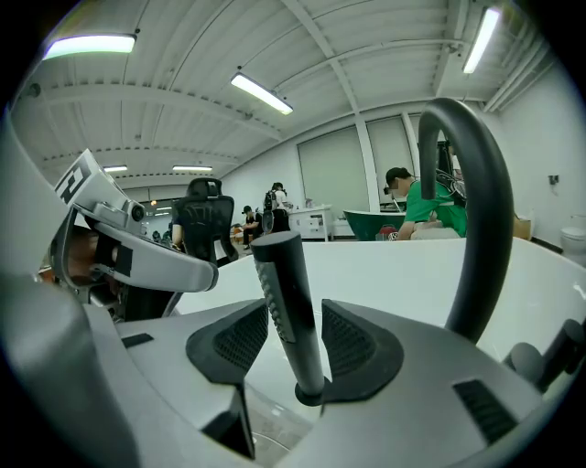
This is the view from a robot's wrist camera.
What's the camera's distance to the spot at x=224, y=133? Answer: 269.2 cm
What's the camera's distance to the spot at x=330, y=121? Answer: 266.7 cm
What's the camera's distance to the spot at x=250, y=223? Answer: 360.3 cm
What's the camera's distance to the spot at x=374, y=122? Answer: 227.1 cm
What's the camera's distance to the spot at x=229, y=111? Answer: 189.6 cm
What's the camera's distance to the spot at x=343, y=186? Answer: 299.8 cm
